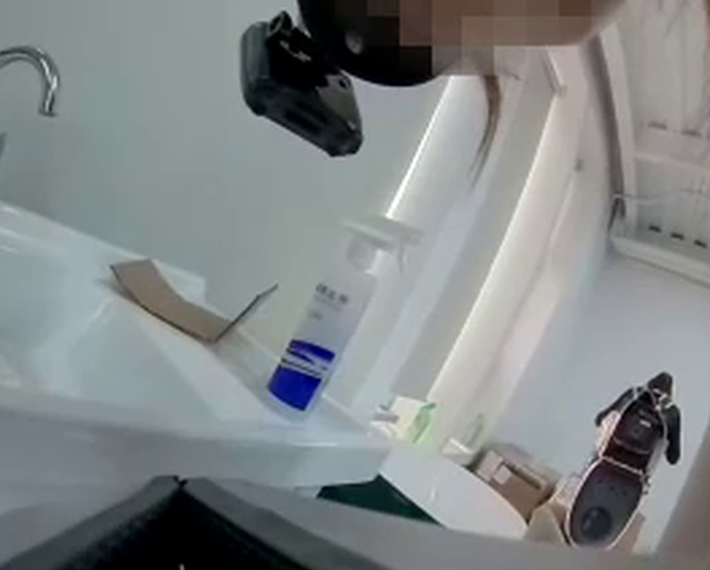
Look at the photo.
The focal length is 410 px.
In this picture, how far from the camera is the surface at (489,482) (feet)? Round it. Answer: 9
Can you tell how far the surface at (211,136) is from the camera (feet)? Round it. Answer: 3
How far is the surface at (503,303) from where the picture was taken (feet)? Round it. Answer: 8
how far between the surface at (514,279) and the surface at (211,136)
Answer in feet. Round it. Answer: 6
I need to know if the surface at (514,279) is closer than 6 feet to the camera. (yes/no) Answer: No.
